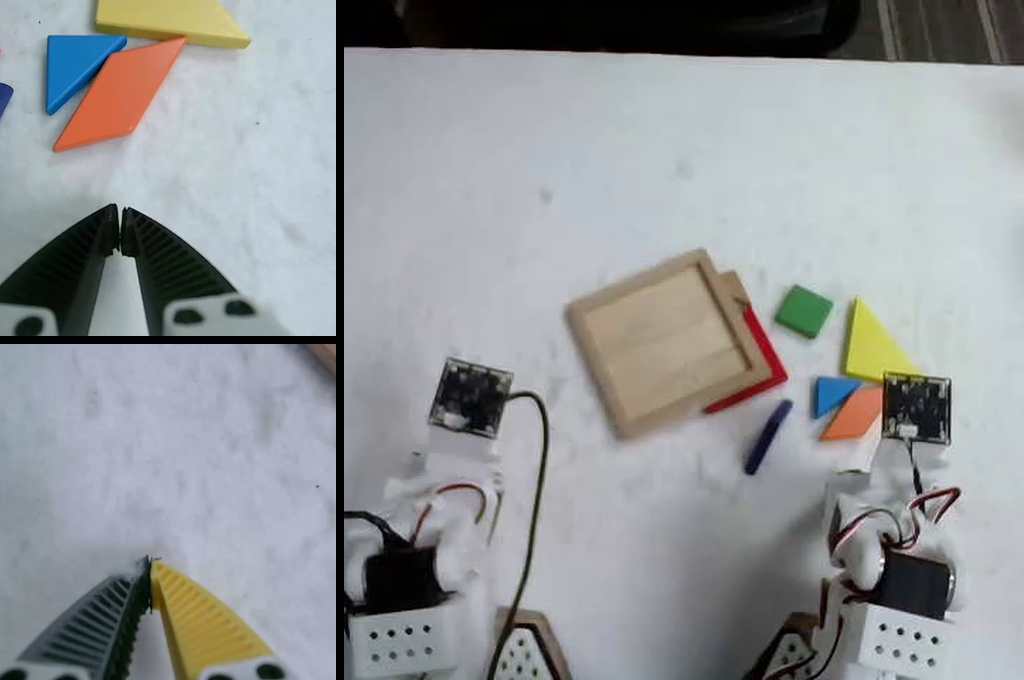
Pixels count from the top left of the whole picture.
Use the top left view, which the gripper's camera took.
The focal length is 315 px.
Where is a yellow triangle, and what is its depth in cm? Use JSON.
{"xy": [168, 21], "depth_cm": 13.8}
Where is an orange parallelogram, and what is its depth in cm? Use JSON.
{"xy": [120, 94], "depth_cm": 13.2}
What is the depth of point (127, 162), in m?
0.14
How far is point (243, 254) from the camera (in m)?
0.14
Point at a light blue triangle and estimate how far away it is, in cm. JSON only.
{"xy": [71, 66], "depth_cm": 13.4}
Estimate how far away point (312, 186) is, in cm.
14.1
